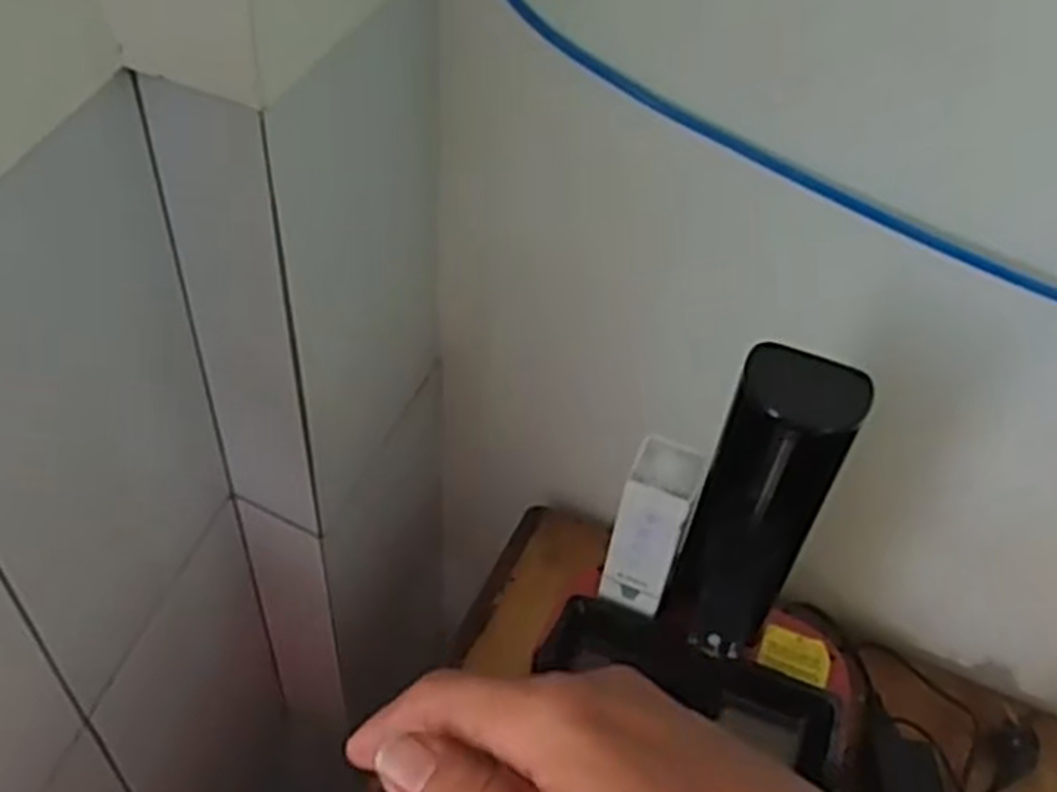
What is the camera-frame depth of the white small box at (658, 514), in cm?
69.9
